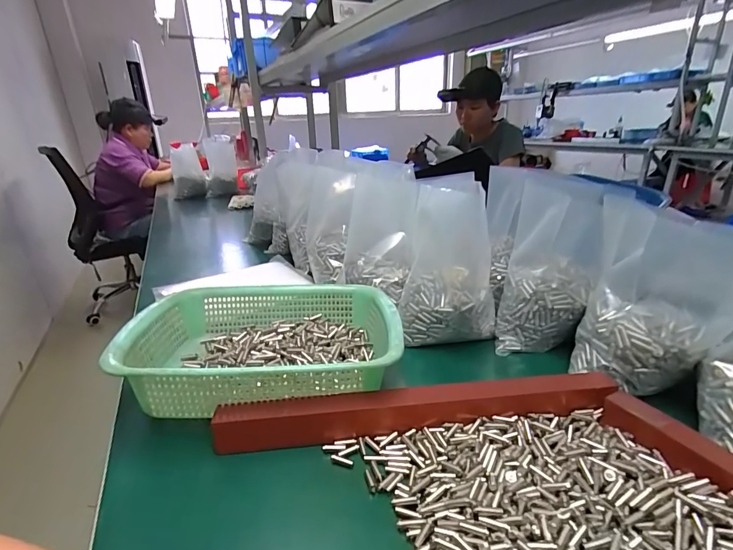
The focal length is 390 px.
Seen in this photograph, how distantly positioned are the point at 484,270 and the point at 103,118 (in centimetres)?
215.7

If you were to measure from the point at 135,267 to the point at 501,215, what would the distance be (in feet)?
7.429

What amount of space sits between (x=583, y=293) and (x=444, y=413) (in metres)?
0.242

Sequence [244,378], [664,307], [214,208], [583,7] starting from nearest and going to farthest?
1. [244,378]
2. [664,307]
3. [583,7]
4. [214,208]

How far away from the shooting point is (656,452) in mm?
334

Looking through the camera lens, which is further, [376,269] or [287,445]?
[376,269]

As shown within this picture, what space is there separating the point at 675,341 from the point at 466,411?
219 mm

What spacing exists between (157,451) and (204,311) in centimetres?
20.6

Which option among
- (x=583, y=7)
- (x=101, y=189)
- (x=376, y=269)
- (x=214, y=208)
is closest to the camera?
(x=376, y=269)

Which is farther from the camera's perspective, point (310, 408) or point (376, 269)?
point (376, 269)

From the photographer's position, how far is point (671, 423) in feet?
1.126

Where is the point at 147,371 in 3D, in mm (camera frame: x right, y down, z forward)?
(-194, 86, 342)

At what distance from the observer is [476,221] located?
0.497 metres

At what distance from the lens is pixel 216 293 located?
1.772 ft

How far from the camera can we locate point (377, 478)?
0.331m

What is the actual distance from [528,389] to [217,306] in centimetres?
40.8

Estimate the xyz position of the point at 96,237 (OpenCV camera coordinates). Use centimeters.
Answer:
(-142.5, -19.7, 203.9)

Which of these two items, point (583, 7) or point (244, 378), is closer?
point (244, 378)

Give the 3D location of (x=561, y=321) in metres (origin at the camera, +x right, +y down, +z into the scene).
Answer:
(0.247, 0.059, 0.490)

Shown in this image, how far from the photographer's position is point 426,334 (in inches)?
20.74

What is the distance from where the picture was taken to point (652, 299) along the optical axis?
15.66 inches

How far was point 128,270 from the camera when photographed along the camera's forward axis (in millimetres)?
2265

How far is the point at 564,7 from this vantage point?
0.720 metres
